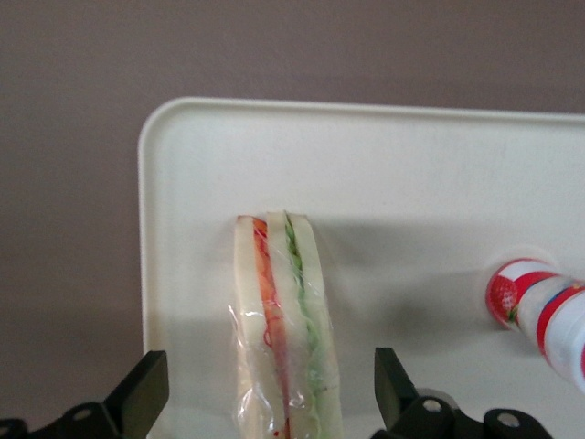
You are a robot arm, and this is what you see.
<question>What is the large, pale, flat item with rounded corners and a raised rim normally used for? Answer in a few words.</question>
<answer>Carrying or serving food</answer>
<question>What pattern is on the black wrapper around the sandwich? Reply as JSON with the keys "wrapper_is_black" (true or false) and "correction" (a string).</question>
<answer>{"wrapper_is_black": false, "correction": "The wrapper is clear, see-through plastic, not black."}</answer>
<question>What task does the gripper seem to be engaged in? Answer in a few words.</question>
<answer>Picking up or placing food items</answer>
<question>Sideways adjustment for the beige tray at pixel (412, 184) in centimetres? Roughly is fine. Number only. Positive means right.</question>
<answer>9</answer>
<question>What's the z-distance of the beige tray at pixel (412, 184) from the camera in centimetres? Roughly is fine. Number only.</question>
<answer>23</answer>
